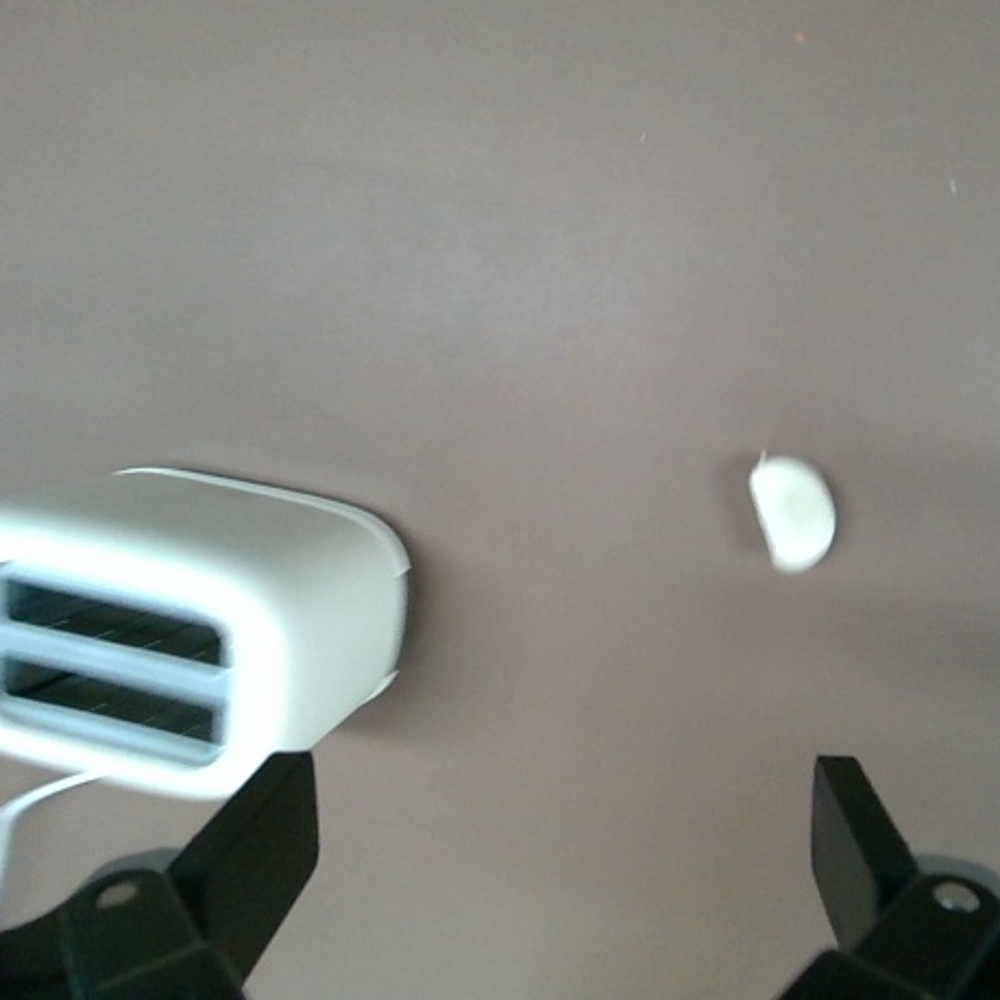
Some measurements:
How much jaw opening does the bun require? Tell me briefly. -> Close to 48 millimetres.
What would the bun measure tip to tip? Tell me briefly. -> I'd guess 72 millimetres.
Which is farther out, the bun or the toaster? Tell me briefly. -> The bun is further away.
